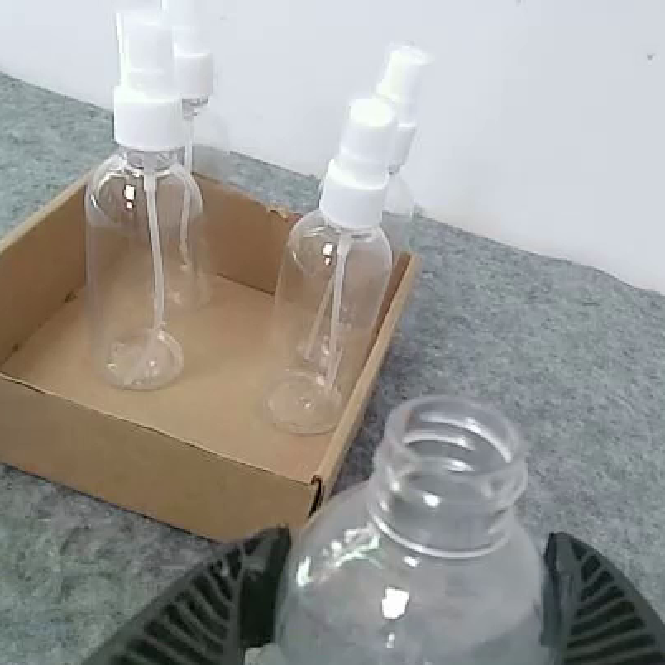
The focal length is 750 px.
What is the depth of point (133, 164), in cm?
26.5
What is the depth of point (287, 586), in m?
0.116
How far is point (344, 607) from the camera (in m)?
0.110
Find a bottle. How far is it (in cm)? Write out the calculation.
Position in the image: (407, 662)
Edges: (280, 589), (541, 608)
Span in pixels = √((541 − 280)² + (608 − 589)²) = 262 px
True span ≈ 4.0 cm
Distance = focal length × true span / span in pixels = 750 × 4.0 / 262 = 11.5 cm
